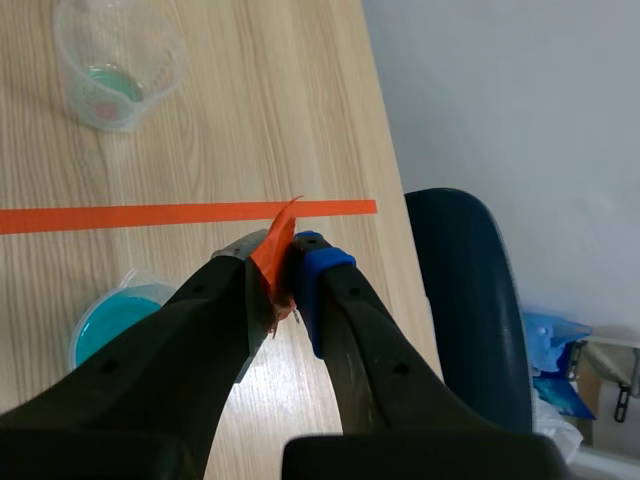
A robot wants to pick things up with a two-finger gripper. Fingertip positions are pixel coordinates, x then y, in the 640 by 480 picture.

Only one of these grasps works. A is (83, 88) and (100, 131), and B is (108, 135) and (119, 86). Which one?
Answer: B

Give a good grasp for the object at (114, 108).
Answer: [[94, 134], [124, 85]]

